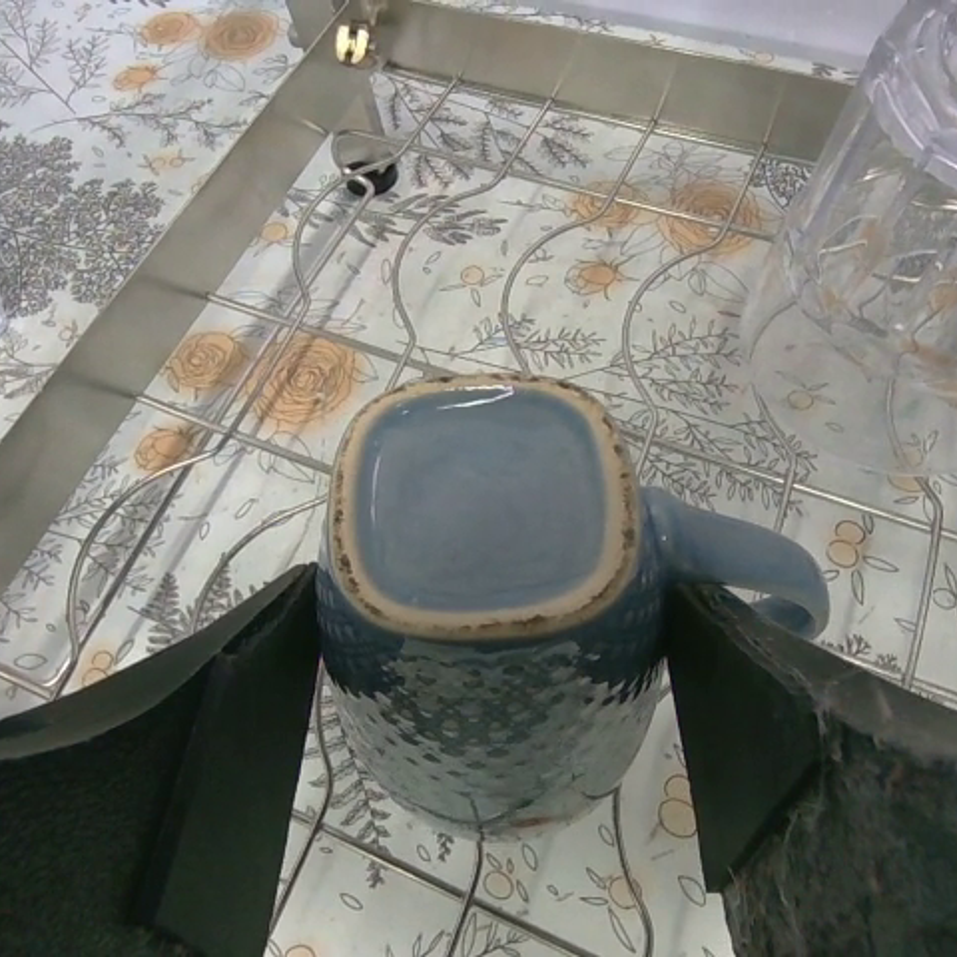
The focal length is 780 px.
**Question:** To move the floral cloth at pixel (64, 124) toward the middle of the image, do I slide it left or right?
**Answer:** right

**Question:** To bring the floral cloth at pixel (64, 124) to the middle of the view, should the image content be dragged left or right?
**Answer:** right

